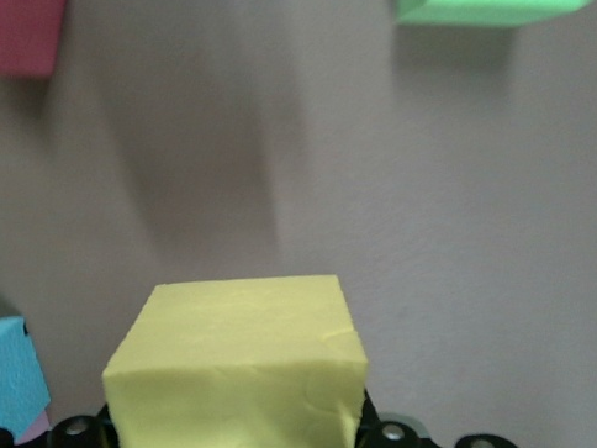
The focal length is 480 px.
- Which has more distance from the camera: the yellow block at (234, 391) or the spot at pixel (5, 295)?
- the spot at pixel (5, 295)
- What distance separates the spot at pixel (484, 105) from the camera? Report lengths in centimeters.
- 24.8 centimeters
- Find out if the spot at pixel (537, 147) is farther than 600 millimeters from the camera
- no
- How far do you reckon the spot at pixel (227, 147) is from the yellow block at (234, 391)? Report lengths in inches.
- 6.4 inches
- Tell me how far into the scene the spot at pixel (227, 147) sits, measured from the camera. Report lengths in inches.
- 9.9 inches
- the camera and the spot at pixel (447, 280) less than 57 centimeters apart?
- yes
